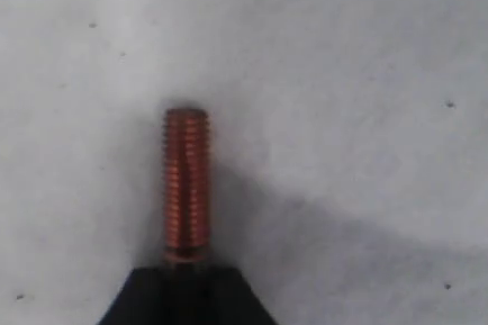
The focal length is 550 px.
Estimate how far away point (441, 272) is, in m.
0.11
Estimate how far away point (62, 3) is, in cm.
10.8
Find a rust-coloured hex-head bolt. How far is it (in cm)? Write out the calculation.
Location: (187, 133)
Edges: (187, 108), (187, 262)
Size in the image = 262 − 108 = 154 px
Physical size ≈ 3.1 cm
Distance = focal length × physical size / size in the image = 550 × 3.1 / 154 = 11.1 cm
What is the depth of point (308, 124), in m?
0.11
